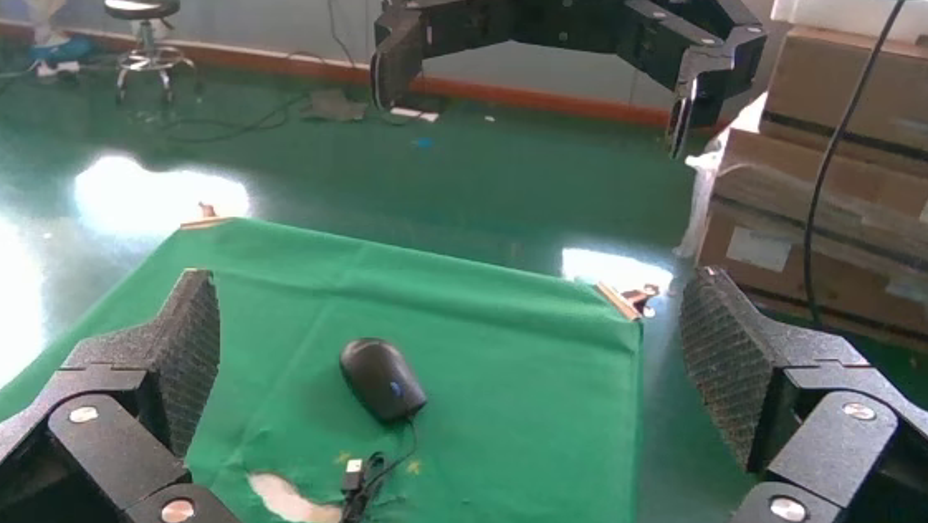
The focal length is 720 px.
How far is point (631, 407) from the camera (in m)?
0.706
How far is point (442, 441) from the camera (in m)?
0.660
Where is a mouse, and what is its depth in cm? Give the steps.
Position in the image: (382, 378)
Opposite edges: (356, 396), (407, 362)
Size in pixels = sqrt((407 - 356)**2 + (396 - 362)**2) = 61 px
True size ~ 5.8 cm
Distance = focal length * true size / size in pixels = 720 * 5.8 / 61 = 68.5 cm
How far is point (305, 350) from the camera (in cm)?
75.6
